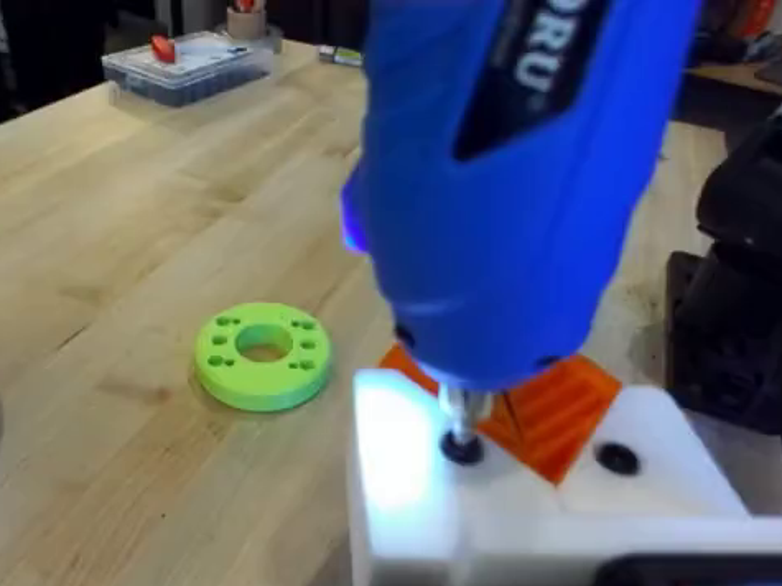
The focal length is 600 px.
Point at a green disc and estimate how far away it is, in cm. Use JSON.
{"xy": [264, 351], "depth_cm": 40.9}
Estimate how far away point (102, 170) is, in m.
0.602
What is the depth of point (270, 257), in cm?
50.4
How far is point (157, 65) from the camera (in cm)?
76.0
